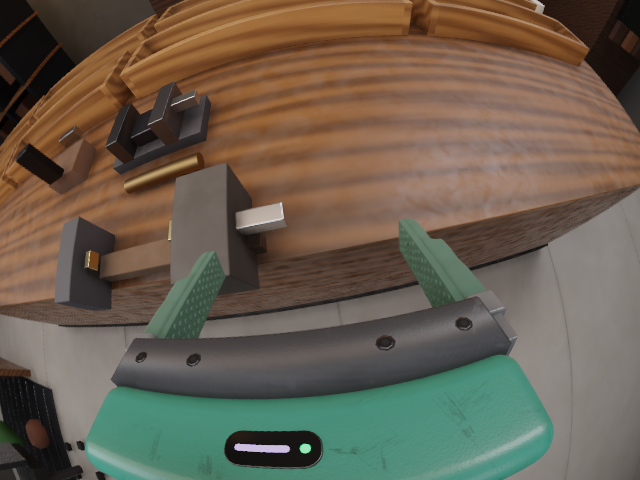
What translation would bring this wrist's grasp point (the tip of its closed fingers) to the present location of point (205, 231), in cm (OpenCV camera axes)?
(-9.8, -1.4, 7.2)

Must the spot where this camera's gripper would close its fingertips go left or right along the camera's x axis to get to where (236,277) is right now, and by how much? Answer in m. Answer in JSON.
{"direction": "left", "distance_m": 0.067}

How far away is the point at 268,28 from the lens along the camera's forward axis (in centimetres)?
39.2

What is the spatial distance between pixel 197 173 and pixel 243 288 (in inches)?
5.27

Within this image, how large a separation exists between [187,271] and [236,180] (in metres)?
0.115

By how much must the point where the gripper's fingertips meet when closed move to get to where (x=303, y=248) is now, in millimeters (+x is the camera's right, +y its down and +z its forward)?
(-11, 4, 147)

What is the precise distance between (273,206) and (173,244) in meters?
0.107

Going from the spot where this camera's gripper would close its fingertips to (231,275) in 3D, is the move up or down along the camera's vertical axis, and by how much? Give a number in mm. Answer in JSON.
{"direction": "down", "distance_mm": 25}

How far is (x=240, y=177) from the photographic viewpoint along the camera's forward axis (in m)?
0.341

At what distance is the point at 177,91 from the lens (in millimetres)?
345

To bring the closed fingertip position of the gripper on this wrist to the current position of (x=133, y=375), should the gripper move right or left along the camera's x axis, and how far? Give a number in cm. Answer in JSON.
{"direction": "left", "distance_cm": 4.6}

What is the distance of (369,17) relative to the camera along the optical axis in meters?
0.392

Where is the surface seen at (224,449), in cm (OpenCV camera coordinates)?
(-1.8, 4.0, 3.5)

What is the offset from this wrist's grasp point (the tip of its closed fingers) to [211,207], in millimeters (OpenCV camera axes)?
(-96, -37, 79)

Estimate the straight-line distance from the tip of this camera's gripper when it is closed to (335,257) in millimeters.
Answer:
257

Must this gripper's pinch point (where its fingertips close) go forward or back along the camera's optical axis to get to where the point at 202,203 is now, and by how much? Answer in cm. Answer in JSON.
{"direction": "forward", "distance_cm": 8.2}

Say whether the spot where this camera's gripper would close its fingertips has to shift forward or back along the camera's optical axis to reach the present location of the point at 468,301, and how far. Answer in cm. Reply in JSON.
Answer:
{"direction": "back", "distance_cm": 9.1}

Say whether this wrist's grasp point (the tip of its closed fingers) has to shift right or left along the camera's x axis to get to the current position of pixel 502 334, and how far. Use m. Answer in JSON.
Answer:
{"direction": "right", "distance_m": 0.052}

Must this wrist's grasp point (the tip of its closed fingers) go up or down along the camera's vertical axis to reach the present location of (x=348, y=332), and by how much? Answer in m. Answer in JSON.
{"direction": "down", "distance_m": 0.017}

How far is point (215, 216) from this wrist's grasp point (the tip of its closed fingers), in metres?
0.121
